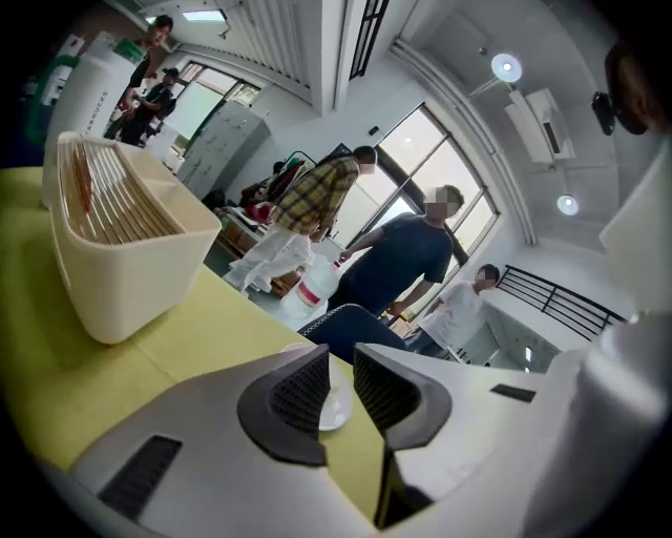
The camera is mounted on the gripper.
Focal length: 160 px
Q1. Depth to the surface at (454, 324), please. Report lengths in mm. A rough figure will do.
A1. ~1156 millimetres

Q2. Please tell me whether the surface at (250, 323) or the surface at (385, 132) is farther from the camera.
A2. The surface at (385, 132)

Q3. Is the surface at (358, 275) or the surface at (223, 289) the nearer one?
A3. The surface at (223, 289)

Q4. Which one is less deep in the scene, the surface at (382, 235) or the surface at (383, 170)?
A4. The surface at (382, 235)

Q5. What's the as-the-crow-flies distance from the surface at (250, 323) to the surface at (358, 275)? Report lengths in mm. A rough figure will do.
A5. ~905 millimetres

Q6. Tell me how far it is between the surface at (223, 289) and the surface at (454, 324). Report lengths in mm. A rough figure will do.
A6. ~1580 millimetres

